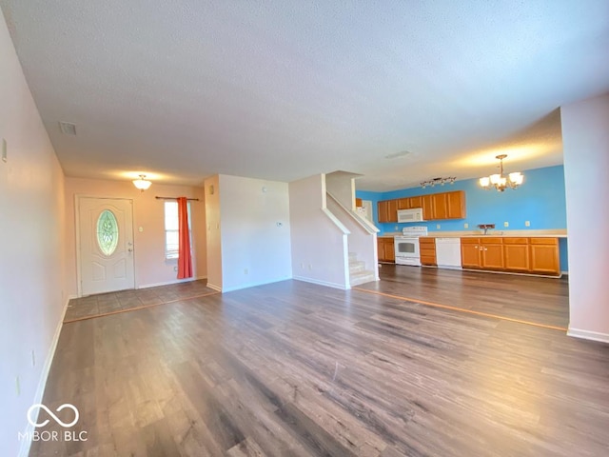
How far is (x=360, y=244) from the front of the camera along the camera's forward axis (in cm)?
631

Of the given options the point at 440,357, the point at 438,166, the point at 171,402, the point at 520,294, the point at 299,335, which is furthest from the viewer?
the point at 438,166

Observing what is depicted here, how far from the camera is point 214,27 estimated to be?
147cm

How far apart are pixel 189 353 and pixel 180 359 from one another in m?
0.12

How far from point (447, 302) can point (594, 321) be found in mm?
1573

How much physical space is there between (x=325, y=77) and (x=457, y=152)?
3148mm

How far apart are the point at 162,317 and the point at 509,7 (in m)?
4.69

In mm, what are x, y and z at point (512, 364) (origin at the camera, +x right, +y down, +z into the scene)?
(1765, 1151, 2188)

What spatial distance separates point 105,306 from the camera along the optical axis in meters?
4.46

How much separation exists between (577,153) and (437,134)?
1.33m

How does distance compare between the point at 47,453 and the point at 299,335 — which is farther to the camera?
the point at 299,335

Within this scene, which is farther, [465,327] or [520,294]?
[520,294]

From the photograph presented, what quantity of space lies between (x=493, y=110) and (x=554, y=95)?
46 cm

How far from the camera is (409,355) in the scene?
2404 millimetres

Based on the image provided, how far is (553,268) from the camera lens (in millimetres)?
5289

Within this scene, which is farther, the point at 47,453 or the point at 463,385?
the point at 463,385

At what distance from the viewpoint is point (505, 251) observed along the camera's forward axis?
5898mm

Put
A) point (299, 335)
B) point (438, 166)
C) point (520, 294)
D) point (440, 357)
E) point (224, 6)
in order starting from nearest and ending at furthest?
point (224, 6)
point (440, 357)
point (299, 335)
point (520, 294)
point (438, 166)

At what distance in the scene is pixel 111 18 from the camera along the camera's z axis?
1.38 m

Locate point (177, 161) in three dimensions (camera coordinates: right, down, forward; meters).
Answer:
(-2.01, -1.06, 4.08)

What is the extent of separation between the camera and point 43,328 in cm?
233

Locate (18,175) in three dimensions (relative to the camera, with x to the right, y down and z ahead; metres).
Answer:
(-1.93, -0.36, 1.74)

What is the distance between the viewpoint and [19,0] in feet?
4.14
